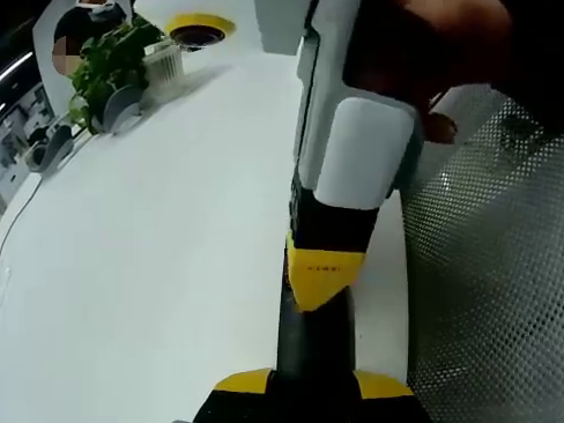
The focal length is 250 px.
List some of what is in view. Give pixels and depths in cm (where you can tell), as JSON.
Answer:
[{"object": "long black remote control", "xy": [310, 351], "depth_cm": 10.9}, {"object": "potted plant", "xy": [106, 62]}]

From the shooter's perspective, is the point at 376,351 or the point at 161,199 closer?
the point at 376,351

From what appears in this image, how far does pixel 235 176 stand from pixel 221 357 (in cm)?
15.9

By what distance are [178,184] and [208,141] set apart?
0.077 meters

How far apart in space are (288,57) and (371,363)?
2.357 feet

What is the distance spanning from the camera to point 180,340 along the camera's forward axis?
0.129 m

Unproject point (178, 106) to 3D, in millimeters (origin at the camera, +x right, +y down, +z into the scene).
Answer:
(-202, -205, 410)

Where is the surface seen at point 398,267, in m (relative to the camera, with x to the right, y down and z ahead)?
(0.076, 0.036, 0.144)

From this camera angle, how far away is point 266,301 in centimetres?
14.1

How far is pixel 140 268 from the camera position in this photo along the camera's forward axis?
0.170 metres

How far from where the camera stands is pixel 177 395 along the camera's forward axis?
10.4cm

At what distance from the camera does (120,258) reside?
18.0 centimetres

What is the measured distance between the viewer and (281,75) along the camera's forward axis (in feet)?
1.487

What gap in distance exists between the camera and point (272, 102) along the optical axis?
346 millimetres

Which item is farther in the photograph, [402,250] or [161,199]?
[161,199]

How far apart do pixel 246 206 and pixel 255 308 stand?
0.086 metres

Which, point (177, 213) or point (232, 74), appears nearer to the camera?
point (177, 213)

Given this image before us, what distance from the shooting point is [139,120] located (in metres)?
0.415
